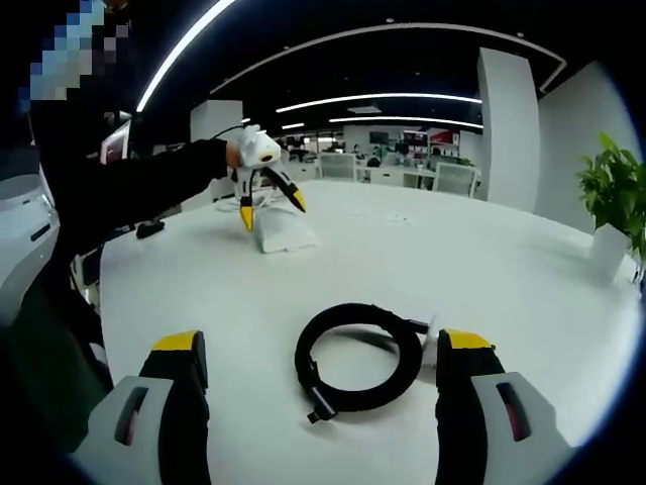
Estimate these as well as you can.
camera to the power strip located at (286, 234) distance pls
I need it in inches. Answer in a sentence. The distance from the camera to the power strip located at (286, 234) is 15.2 inches.
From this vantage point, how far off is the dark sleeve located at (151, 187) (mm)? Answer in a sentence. Along the camera's viewing axis, the dark sleeve located at (151, 187) is 298 millimetres out.
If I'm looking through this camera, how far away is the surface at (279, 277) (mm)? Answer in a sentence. The surface at (279, 277) is at a depth of 279 millimetres.
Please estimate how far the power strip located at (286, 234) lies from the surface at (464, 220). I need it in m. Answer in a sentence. Between the power strip located at (286, 234) and the surface at (464, 220), the distance is 0.479 metres.
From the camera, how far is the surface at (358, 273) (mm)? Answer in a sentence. The surface at (358, 273) has a depth from the camera of 283 millimetres.
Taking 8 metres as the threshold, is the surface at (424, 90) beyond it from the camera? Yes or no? no
